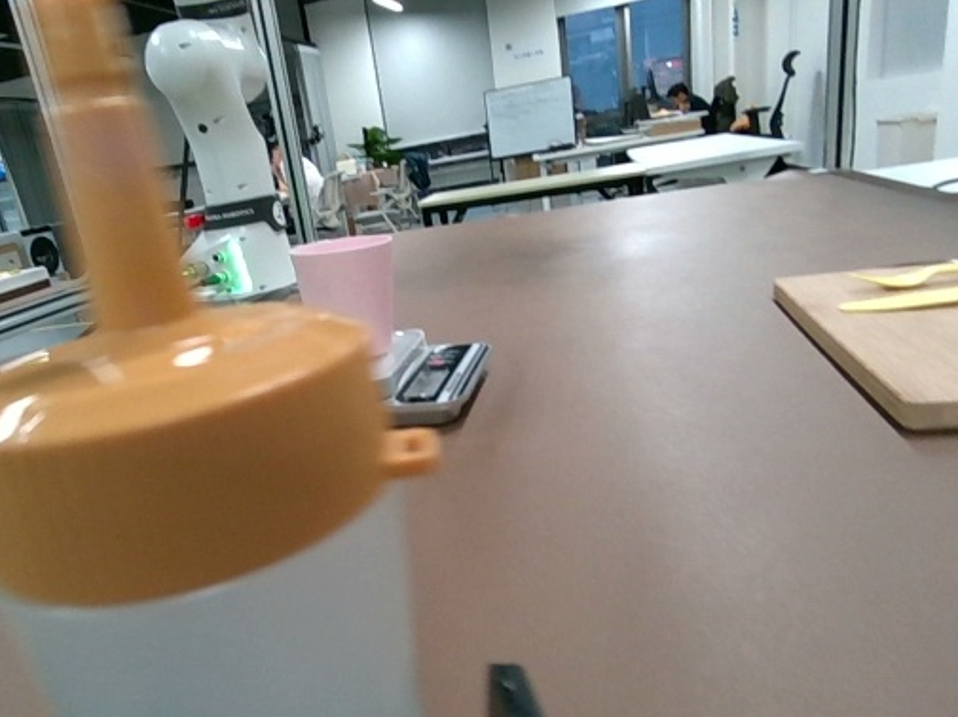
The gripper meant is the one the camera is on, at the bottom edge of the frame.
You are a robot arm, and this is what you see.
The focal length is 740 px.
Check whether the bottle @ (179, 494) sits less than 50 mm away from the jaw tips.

No.

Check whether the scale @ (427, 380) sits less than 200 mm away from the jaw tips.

No.

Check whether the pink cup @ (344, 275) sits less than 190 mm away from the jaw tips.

No.

